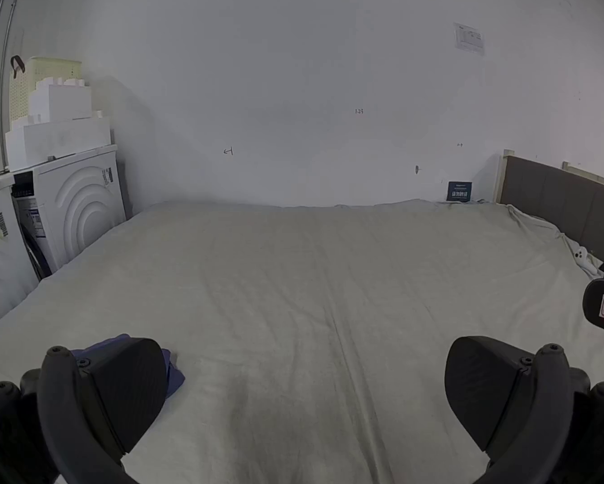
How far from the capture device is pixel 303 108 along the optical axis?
43.63 inches

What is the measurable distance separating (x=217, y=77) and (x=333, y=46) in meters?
0.587

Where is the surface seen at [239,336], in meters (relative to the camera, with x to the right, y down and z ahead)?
(-0.122, 0.187, 0.476)

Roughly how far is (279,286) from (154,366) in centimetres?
55.1

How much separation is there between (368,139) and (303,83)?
0.428 metres

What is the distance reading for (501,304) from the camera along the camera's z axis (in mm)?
513

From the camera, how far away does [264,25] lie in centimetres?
91.2

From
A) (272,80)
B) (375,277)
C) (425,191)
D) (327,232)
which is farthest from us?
(425,191)

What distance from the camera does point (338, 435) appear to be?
0.302m

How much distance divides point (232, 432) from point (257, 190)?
1119 millimetres

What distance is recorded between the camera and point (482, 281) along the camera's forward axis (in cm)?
60.5

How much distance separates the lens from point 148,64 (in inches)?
37.44

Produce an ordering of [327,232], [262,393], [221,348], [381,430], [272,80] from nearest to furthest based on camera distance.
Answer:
[381,430] < [262,393] < [221,348] < [327,232] < [272,80]

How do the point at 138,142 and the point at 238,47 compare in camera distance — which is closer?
the point at 238,47

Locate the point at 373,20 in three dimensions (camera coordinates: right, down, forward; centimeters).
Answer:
(35.7, -108.9, 90.9)

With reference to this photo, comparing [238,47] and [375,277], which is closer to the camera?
[375,277]

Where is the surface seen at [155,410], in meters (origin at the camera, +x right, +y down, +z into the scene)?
(-0.052, 0.062, 0.070)

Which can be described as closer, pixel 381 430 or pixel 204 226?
pixel 381 430

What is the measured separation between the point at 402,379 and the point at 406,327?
0.437ft

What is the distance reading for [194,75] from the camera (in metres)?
1.005

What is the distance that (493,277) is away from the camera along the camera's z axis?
0.615 metres

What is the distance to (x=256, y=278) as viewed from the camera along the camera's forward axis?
65.6 cm

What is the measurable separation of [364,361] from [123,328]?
0.494m
